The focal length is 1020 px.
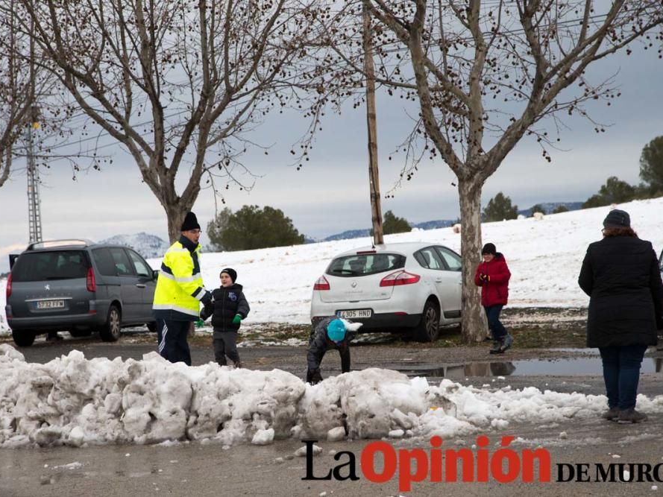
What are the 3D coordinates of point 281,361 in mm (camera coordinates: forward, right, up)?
(14457, -708, -1607)

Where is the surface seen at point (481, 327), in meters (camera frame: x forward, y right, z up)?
(16.25, 2.39, -1.26)

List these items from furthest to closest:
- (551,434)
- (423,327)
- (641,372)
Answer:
1. (423,327)
2. (641,372)
3. (551,434)

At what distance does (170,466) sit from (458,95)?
416 inches

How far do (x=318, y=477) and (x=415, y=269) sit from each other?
31.5ft

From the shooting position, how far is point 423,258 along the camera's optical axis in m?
16.8

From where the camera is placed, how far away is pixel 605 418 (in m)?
8.31

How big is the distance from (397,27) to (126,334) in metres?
9.30

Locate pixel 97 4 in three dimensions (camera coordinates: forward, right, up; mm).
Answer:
(20412, -4691, 4885)

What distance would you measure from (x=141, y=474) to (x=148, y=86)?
45.3 ft

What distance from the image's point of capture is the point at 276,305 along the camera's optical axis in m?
30.3

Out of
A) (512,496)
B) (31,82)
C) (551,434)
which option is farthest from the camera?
(31,82)

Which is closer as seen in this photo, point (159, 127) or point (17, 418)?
point (17, 418)

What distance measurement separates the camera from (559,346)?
15019 millimetres

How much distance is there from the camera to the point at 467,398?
8592mm

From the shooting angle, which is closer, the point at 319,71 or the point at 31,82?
the point at 319,71

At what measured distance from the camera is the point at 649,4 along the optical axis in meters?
16.2

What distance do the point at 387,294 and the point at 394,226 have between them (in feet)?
193

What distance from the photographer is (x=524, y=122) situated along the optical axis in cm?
1603

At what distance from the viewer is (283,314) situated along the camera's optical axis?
2632 centimetres

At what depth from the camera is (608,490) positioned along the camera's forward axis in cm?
600

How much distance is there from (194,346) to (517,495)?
40.7ft

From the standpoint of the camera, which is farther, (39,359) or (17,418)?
(39,359)
